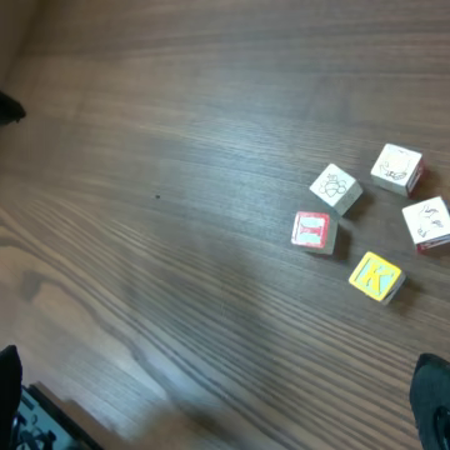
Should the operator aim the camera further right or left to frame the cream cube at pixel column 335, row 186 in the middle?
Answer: right
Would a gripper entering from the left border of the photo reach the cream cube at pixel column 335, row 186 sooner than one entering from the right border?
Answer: no
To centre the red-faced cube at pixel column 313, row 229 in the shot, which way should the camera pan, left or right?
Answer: right
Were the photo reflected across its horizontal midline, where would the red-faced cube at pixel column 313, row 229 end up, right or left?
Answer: right
